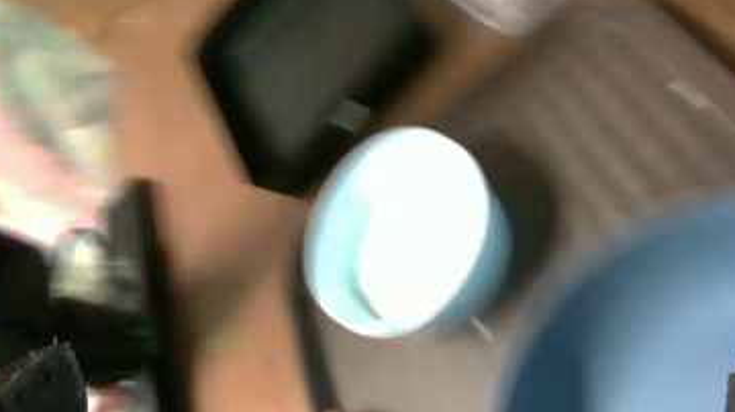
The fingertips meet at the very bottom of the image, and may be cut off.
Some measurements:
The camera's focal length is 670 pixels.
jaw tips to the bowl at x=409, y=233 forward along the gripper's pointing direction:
28 cm
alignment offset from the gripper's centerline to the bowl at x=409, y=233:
right by 1 cm, then down by 14 cm
